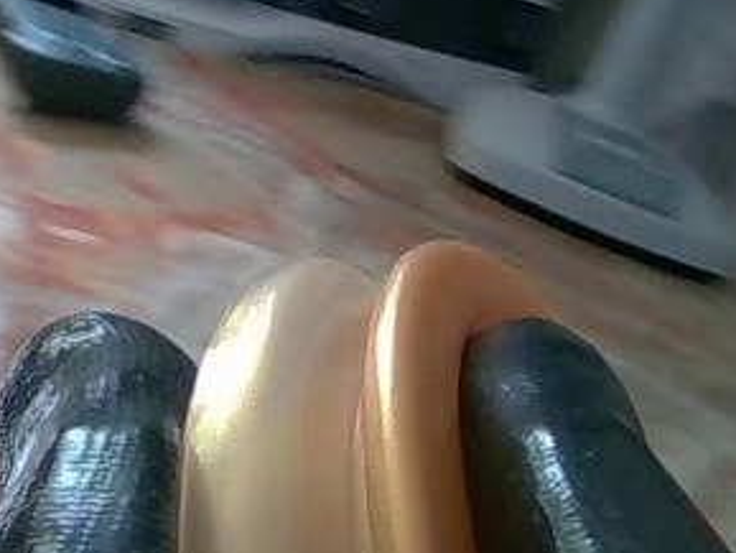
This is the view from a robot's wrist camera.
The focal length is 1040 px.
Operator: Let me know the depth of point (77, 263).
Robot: 43.9 cm
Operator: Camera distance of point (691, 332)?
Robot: 69.0 cm
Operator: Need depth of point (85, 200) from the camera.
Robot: 49.9 cm
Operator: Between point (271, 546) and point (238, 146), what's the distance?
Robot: 59.8 cm
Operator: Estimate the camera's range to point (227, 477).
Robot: 7.6 cm
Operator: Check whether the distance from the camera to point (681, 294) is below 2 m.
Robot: yes
